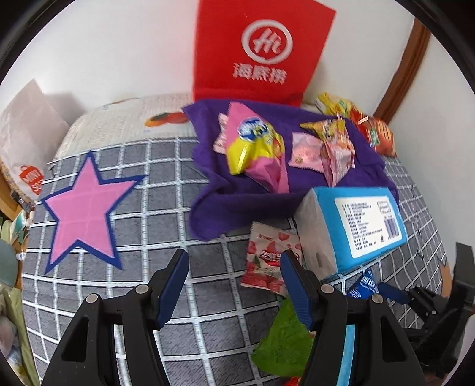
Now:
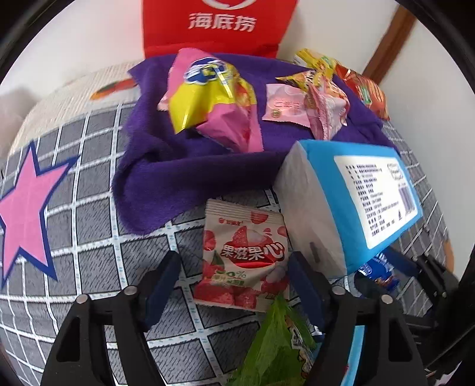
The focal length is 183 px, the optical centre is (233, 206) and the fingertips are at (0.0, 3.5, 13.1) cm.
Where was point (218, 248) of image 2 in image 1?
[258, 252]
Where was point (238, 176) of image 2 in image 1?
[273, 208]
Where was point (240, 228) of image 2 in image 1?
[271, 242]
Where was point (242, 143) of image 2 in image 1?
[275, 185]
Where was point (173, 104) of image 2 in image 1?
[231, 152]
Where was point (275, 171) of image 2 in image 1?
[296, 206]
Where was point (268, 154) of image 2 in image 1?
[293, 195]
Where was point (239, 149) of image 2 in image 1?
[272, 189]
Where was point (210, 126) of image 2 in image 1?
[255, 172]
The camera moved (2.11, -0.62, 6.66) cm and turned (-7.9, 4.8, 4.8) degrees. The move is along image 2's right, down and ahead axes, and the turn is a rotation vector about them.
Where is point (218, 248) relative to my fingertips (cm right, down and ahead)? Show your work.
Match in image 1: (258, 252)
Lens distortion: small
With the camera's turn undone = (258, 252) rotated by (7.9, -4.8, -4.8) degrees = (245, 224)
Parallax in x = 245 − 218 = 27 px
Pixels from centre = 245 − 233 = 12 px
Depth = (focal length × move right − pixels from centre × move ahead) / parallax = (183 × 2.11 − 12 × 6.66) / 27 = (386.13 − 79.92) / 27 = 306.21 / 27 = 11.3 cm
Right of the camera = (x − centre x) × depth / focal length = (218 − 233) × 11.3 / 183 = -0.9 cm
Down from the camera = (y − centre y) × depth / focal length = (248 − 206) × 11.3 / 183 = 2.6 cm
From the fingertips = (right, down, depth) − fingertips = (-0.9, 2.6, 11.3) − (0.0, 3.5, 13.1) = (-0.9, -0.9, -1.8) cm
Between the fingers? maybe
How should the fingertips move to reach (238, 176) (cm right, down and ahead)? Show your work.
Match in image 1: (273, 208)
Lens distortion: small
With the camera's turn undone = (273, 208) rotated by (7.9, -4.8, -4.8) degrees = (256, 180)
Parallax in x = 256 − 238 = 18 px
Pixels from centre = 256 − 233 = 23 px
Depth = (focal length × move right − pixels from centre × move ahead) / parallax = (183 × 2.11 − 23 × 6.66) / 18 = (386.13 − 153.18) / 18 = 232.95 / 18 = 12.9 cm
Right of the camera = (x − centre x) × depth / focal length = (238 − 233) × 12.9 / 183 = 0.4 cm
Down from the camera = (y − centre y) × depth / focal length = (176 − 206) × 12.9 / 183 = -2.1 cm
From the fingertips = (right, down, depth) − fingertips = (0.4, -2.1, 12.9) − (0.0, 3.5, 13.1) = (0.4, -5.6, -0.2) cm
Between the fingers? no
